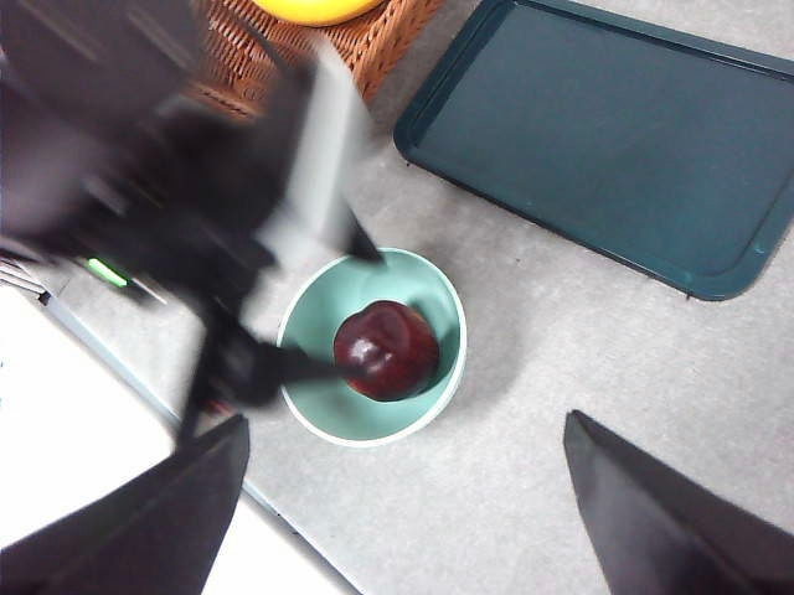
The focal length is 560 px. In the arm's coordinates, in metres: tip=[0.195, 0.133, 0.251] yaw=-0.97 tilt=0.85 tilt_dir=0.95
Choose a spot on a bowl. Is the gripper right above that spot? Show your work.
Bowl: pixel (313, 410)
Going straight down, the gripper lands at: (548, 501)
Gap right in the image ≈ -0.129 m
Gap up in the image ≈ 0.049 m
Image right, in the arm's axes = (cos(yaw), sin(yaw)) = (cos(-0.97), sin(-0.97)) = (0.565, -0.825)
Image up, in the arm's axes = (-sin(yaw), cos(yaw)) = (0.825, 0.565)
Move = gap right × image right + gap up × image up = -0.129 × (0.565, -0.825) + 0.049 × (0.825, 0.565) = (-0.032, 0.134) m
Goal = tip + move = (0.195, 0.133) + (-0.032, 0.134) = (0.163, 0.267) m
Length of the move = √((-0.032)² + 0.134²) = 0.138 m
Lined up (within 0.02 m)? 0.138 ≥ 0.02, so no
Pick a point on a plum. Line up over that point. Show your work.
Plum: pixel (386, 351)
Going straight down, the gripper lands at: (548, 501)
Gap right in the image ≈ -0.075 m
Gap up in the image ≈ 0.077 m
Image right, in the arm's axes = (cos(yaw), sin(yaw)) = (cos(-0.97), sin(-0.97)) = (0.565, -0.825)
Image up, in the arm's axes = (-sin(yaw), cos(yaw)) = (0.825, 0.565)
Move = gap right × image right + gap up × image up = -0.075 × (0.565, -0.825) + 0.077 × (0.825, 0.565) = (0.021, 0.105) m
Goal = tip + move = (0.195, 0.133) + (0.021, 0.105) = (0.216, 0.238) m
Length of the move = √(0.021² + 0.105²) = 0.107 m
Lined up to begin with (within 0.02 m)? 0.107 ≥ 0.02, so no
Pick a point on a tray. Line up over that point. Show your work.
Tray: pixel (620, 138)
Going straight down, the gripper lands at: (548, 501)
Gap right in the image ≈ 0.070 m
Gap up in the image ≈ 0.226 m
Image right, in the arm's axes = (cos(yaw), sin(yaw)) = (cos(-0.97), sin(-0.97)) = (0.565, -0.825)
Image up, in the arm's axes = (-sin(yaw), cos(yaw)) = (0.825, 0.565)
Move = gap right × image right + gap up × image up = 0.070 × (0.565, -0.825) + 0.226 × (0.825, 0.565) = (0.226, 0.070) m
Goal = tip + move = (0.195, 0.133) + (0.226, 0.070) = (0.421, 0.203) m
Length of the move = √(0.226² + 0.070²) = 0.237 m
Lined up to begin with (within 0.02 m)? 0.237 ≥ 0.02, so no
